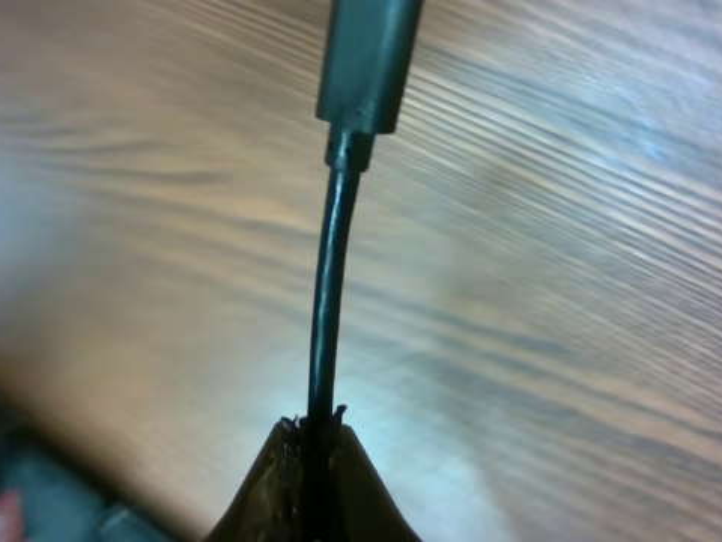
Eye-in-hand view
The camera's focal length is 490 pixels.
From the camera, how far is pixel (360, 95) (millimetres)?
72

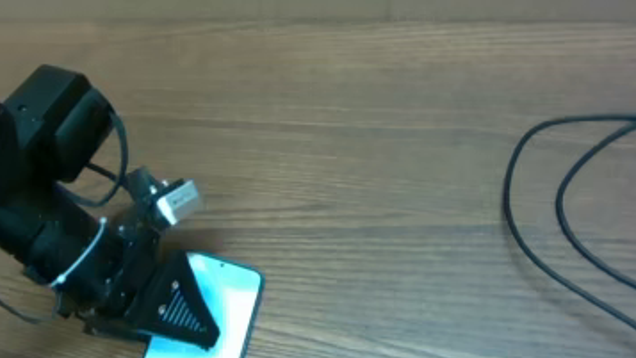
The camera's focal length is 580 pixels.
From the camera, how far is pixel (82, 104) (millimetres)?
383

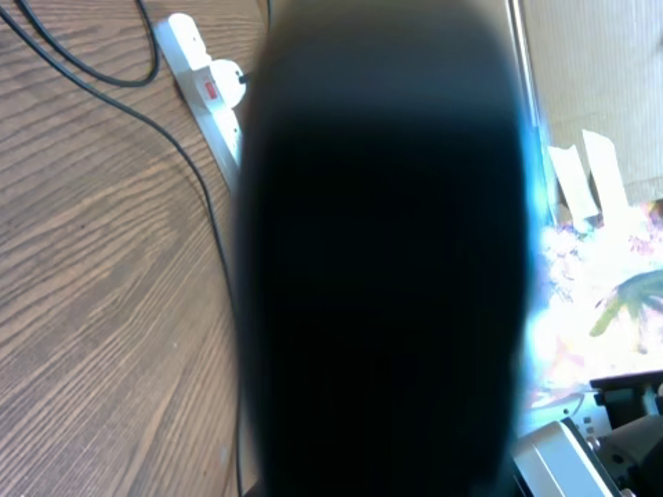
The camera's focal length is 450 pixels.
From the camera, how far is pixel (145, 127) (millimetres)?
435

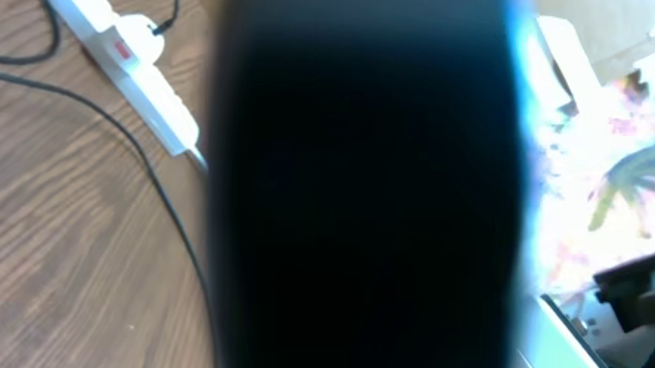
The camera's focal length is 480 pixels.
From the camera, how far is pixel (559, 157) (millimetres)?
1005

